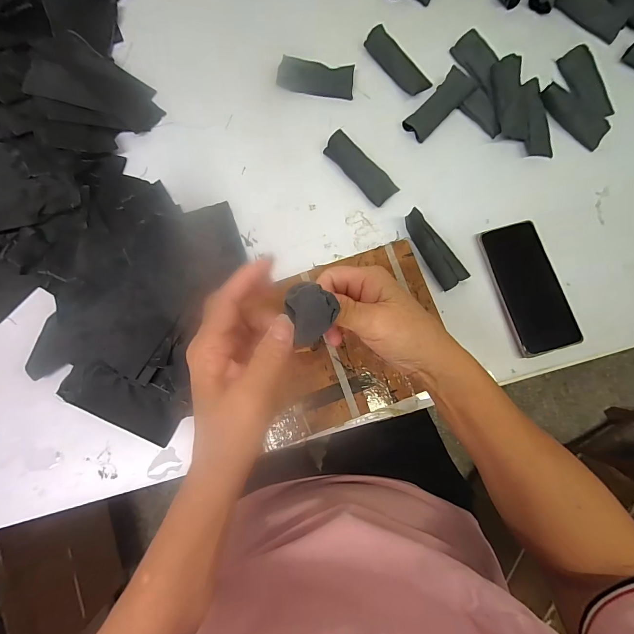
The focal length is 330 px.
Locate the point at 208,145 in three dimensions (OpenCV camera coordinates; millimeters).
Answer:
(-144, -227, 441)

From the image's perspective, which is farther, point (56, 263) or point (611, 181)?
point (611, 181)

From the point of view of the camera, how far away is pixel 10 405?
1.207 feet

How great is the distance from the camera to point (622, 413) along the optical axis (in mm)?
1147

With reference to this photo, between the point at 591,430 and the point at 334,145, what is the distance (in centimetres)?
128.0

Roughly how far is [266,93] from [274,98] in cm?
1.4

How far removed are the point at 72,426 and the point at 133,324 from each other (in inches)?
5.13

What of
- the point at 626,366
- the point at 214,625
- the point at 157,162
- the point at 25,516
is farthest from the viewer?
the point at 626,366

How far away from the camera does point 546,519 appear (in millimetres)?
239

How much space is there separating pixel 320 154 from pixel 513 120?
0.845 ft

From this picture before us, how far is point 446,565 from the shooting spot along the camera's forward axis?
23.2cm

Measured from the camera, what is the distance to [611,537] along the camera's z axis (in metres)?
0.23

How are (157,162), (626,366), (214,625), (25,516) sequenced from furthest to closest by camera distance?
(626,366), (157,162), (25,516), (214,625)

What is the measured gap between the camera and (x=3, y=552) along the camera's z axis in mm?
605

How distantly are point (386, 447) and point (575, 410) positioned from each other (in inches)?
37.73

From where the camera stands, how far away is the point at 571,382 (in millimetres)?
1174

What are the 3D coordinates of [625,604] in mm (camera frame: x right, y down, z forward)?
(189, 176, 207)

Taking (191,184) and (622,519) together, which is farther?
(191,184)

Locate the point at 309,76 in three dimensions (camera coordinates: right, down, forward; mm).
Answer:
(-11, -325, 453)

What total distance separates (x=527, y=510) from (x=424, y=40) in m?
0.59

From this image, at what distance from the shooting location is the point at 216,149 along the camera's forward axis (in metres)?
0.44

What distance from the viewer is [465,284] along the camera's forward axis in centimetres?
41.6

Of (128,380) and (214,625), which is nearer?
(214,625)
